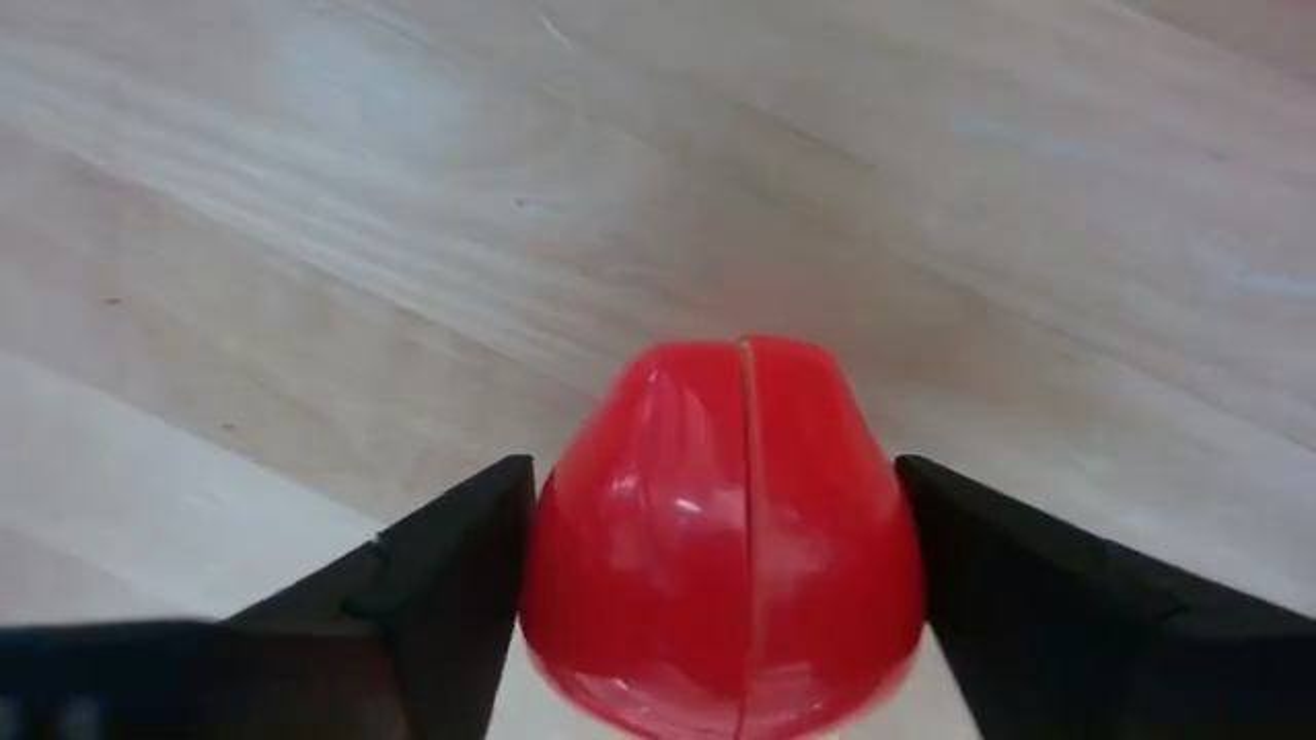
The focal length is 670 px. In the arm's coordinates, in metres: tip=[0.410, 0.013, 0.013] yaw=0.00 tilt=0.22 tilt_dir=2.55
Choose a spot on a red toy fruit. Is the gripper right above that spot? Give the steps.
Red toy fruit: at (724, 539)
Where the gripper would land: (724, 492)
Gap right in the image ≈ 0.003 m
Gap up in the image ≈ 0.006 m (measured parallel to the ground, though from here the point appears below the landing spot)
Image right, in the arm's axes = (cos(yaw), sin(yaw)) = (cos(0.00), sin(0.00)) = (1.000, 0.000)
Image up, in the arm's axes = (-sin(yaw), cos(yaw)) = (0.000, 1.000)
Move = gap right × image right + gap up × image up = 0.003 × (1.000, 0.000) + 0.006 × (0.000, 1.000) = (0.003, 0.006) m
Goal = tip + move = (0.410, 0.013) + (0.003, 0.006) = (0.413, 0.019) m
Length of the move = √(0.003² + 0.006²) = 0.007 m
Lined up (within 0.02 m)? 0.007 < 0.02, so yes
